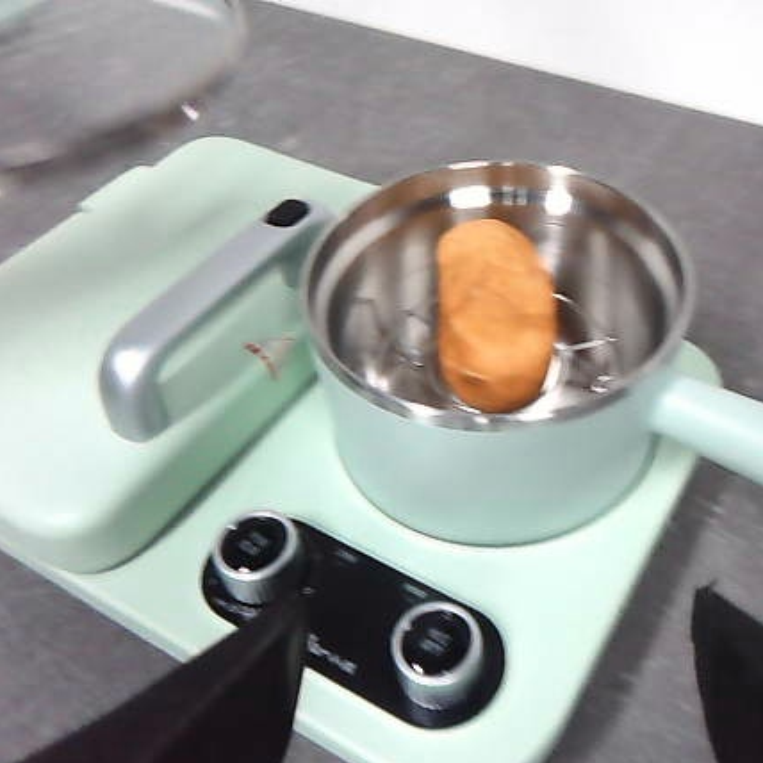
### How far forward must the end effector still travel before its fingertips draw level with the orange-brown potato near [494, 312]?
Around 8.1 inches.

